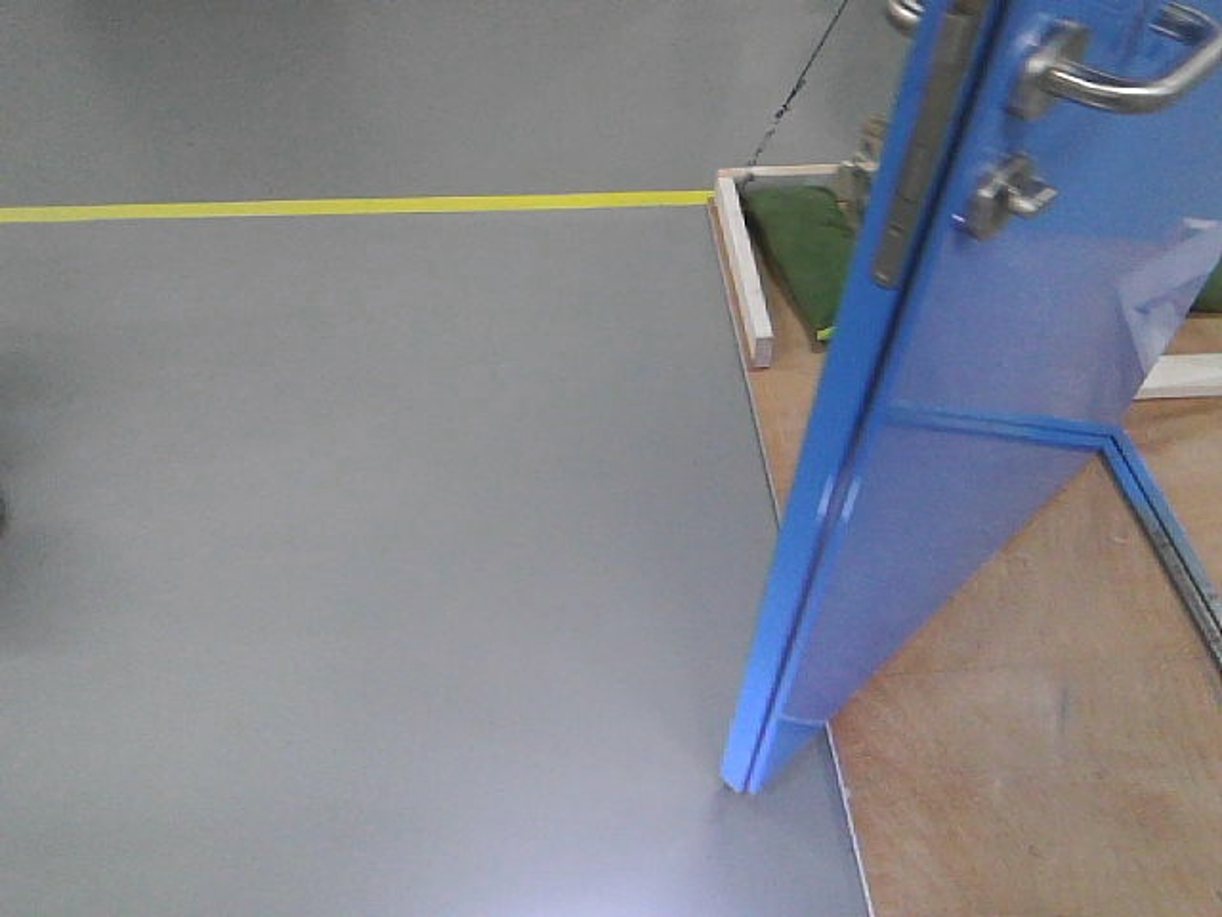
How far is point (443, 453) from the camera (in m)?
1.686
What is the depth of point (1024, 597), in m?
1.467
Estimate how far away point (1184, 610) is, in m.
1.400
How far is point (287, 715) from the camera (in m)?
1.384
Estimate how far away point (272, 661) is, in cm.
144.0
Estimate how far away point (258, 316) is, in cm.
194.1
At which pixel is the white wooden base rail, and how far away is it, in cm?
(1173, 375), 170.6 cm
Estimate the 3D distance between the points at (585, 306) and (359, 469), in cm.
57.1
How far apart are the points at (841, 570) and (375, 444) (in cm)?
99.6
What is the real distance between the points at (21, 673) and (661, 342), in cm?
121.0
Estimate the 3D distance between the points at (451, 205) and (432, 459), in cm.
75.3
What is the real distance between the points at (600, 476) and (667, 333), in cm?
38.3
